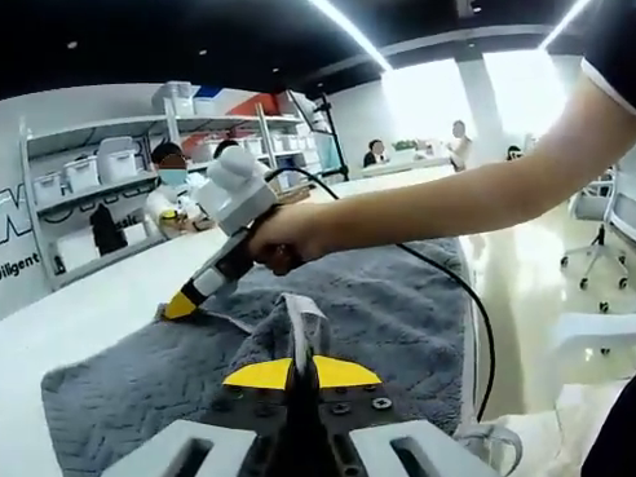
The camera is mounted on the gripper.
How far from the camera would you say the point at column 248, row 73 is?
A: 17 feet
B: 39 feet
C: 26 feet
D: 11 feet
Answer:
D: 11 feet
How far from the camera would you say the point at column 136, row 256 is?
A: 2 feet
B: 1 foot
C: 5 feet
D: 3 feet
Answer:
D: 3 feet
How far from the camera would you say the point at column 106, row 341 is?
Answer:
1 foot
